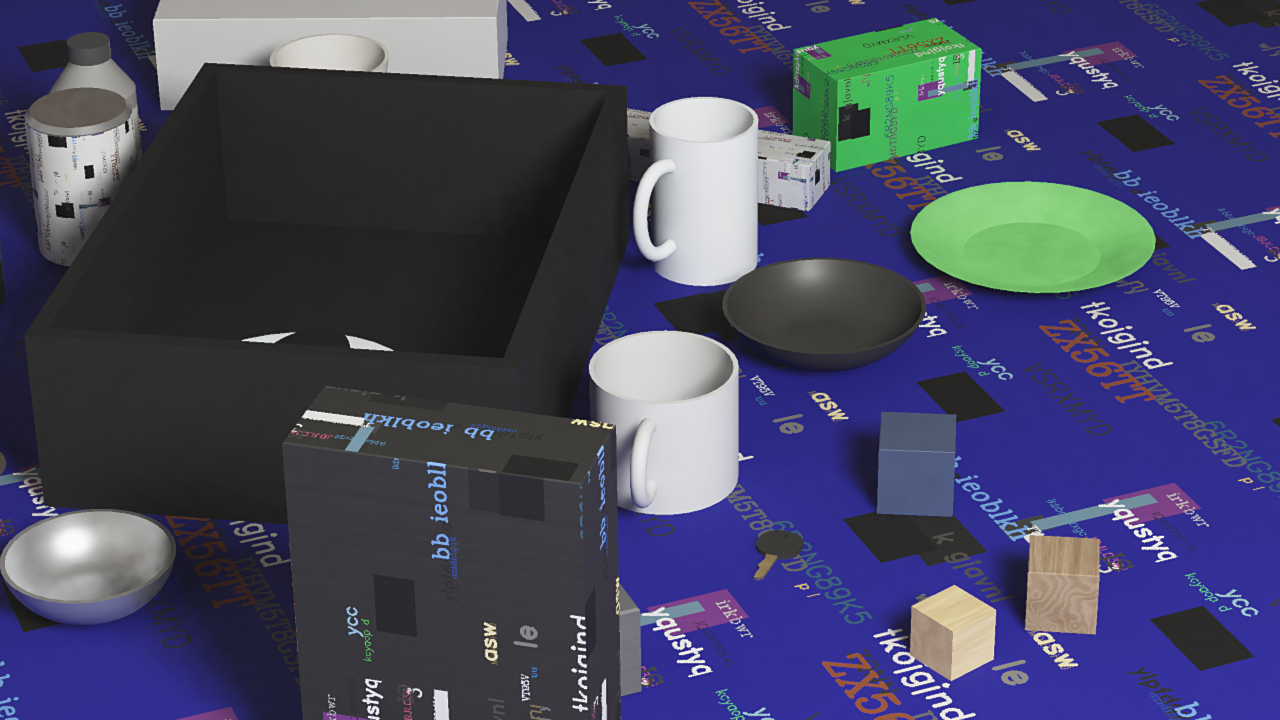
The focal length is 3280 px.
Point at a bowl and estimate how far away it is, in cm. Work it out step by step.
Location: (824, 312)
Edges: (724, 314), (924, 314)
Apparent span = 924 − 724 = 200 px
Real span ≈ 13.2 cm
Depth = focal length × real span ÷ apparent span = 3280 × 13.2 ÷ 200 = 216.5 cm
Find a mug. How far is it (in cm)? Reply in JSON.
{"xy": [670, 436], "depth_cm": 197.4}
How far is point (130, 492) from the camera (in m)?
2.00
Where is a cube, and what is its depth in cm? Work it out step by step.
Location: (916, 464)
Edges: (914, 514), (918, 413)
Apparent span = √((918 − 914)² + (514 − 413)²) = 101 px
Real span ≈ 6.2 cm
Depth = focal length × real span ÷ apparent span = 3280 × 6.2 ÷ 101 = 201.3 cm
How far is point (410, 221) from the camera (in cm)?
232.6
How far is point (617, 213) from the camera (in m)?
2.26
